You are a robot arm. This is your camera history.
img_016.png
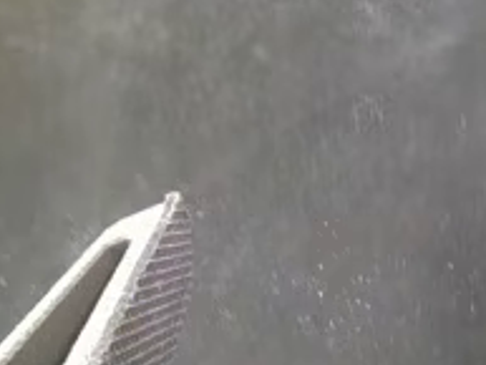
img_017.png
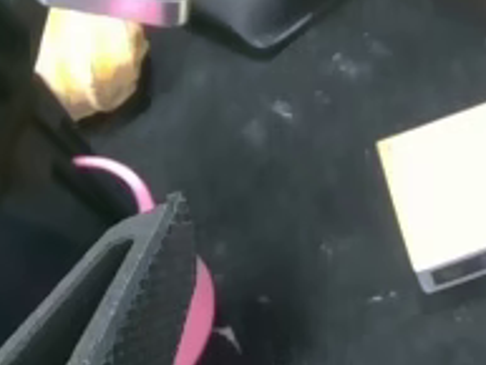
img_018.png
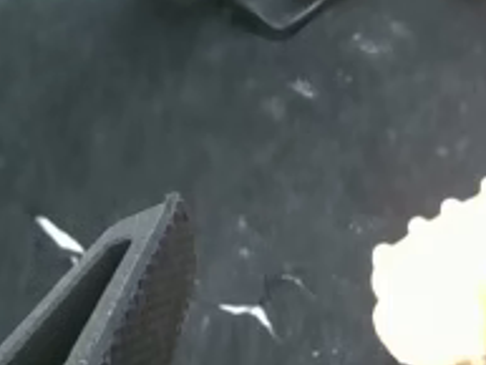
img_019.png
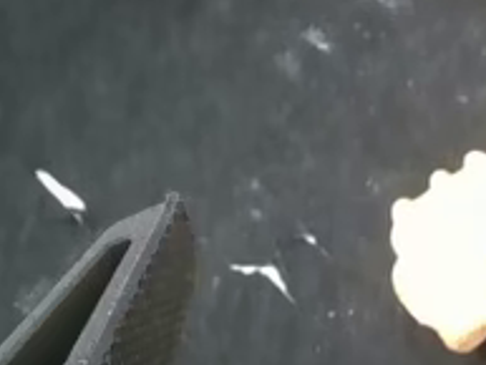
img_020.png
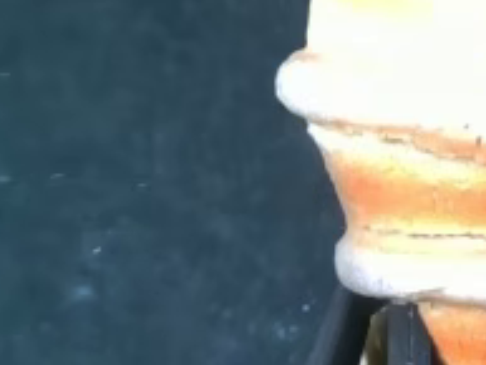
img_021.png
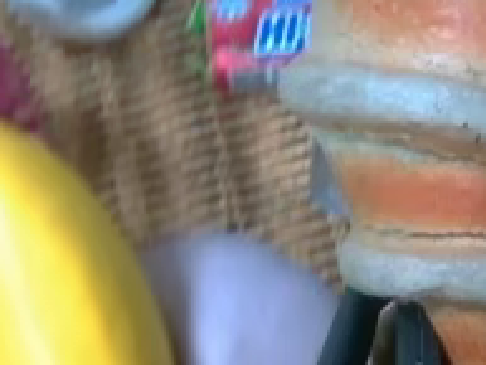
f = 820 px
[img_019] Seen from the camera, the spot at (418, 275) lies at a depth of 9.6 in.
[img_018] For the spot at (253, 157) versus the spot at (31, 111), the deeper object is the spot at (31, 111).
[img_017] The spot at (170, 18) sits 10.1 in from the camera.
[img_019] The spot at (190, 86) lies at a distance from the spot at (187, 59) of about 0.6 in.
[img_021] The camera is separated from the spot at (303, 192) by 10.3 in.
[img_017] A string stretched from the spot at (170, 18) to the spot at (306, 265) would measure 4.3 in.
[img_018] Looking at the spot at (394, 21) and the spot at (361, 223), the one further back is the spot at (394, 21).
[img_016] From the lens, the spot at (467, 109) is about 8.7 in away.
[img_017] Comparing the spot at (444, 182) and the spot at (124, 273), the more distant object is the spot at (444, 182).
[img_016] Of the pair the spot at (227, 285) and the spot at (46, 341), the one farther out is the spot at (227, 285).
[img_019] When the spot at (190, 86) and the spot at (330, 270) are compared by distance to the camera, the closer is the spot at (330, 270).
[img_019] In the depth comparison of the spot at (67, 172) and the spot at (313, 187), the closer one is the spot at (313, 187).
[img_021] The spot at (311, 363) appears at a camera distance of 8.0 in.
